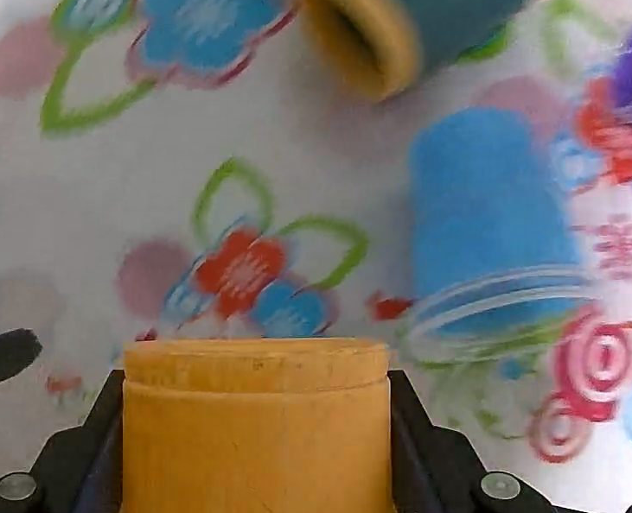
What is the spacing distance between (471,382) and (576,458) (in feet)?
0.20

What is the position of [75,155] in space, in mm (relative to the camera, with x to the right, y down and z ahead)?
(-114, -48, 232)

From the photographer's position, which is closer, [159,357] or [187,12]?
[159,357]

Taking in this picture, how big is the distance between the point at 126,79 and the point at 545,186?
0.651 feet

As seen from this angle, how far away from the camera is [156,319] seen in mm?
213

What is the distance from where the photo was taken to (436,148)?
0.18 metres

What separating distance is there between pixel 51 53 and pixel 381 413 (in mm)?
259

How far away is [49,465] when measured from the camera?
0.08 m

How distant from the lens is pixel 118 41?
25.0 cm

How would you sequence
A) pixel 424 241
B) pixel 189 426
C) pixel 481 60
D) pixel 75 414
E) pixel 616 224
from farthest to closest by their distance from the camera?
1. pixel 481 60
2. pixel 616 224
3. pixel 75 414
4. pixel 424 241
5. pixel 189 426

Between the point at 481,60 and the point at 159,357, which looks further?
the point at 481,60

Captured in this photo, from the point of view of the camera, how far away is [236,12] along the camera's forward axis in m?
0.26

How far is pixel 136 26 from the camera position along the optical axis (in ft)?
0.83

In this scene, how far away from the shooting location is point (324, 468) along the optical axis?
0.08 meters

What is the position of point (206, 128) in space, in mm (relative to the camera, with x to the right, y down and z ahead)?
(-50, -59, 237)

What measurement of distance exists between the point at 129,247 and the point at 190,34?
11.6 centimetres

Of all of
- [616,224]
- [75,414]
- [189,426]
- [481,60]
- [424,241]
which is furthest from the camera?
[481,60]

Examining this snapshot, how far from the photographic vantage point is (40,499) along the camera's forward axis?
67mm

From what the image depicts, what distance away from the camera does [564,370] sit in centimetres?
21.0

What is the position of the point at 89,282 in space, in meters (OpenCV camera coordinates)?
(-0.098, 0.012, 0.216)

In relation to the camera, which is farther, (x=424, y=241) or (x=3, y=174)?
(x=3, y=174)

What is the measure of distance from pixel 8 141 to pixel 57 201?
0.164 ft

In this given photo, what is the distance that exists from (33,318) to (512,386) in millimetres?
209
